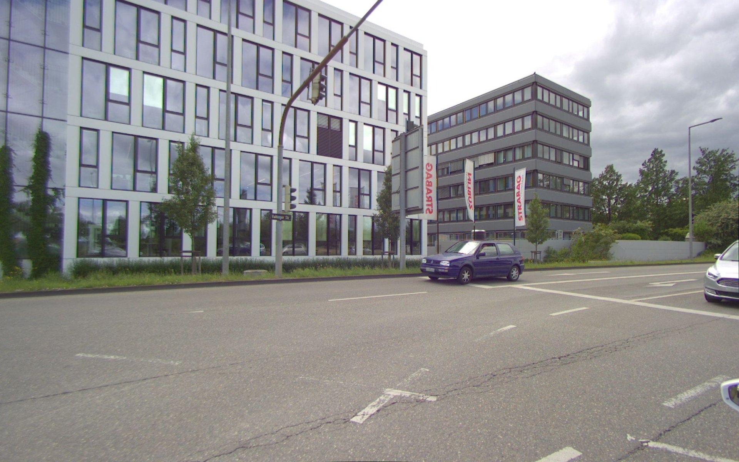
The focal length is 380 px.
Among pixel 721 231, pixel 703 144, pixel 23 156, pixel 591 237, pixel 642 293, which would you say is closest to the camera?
pixel 642 293

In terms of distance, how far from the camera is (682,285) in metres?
12.0

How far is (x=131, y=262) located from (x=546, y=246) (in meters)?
32.5

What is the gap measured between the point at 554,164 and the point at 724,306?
138 ft

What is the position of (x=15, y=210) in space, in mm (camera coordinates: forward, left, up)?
(19289, 18132, 1153)

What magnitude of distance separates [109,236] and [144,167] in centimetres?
404

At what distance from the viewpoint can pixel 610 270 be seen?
1736 cm

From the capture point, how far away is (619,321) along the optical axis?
22.7 feet

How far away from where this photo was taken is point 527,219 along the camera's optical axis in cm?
3071

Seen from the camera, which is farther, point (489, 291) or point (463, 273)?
point (463, 273)

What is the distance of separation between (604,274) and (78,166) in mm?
25360

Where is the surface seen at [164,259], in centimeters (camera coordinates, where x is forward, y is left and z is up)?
(2090, 1148, -136)

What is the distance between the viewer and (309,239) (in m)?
26.9

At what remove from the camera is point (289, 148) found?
1028 inches

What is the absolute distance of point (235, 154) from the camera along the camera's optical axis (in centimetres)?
2401

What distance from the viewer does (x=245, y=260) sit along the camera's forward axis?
23.2m

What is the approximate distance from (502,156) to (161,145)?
39045mm

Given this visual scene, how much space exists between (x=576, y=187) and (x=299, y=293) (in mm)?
50726

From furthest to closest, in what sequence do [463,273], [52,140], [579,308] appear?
1. [52,140]
2. [463,273]
3. [579,308]

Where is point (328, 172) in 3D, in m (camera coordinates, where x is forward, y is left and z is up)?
(27.85, 3.25, 4.31)

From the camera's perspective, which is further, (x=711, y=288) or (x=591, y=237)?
(x=591, y=237)

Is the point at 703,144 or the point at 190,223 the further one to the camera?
the point at 703,144

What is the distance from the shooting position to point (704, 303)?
8.89m
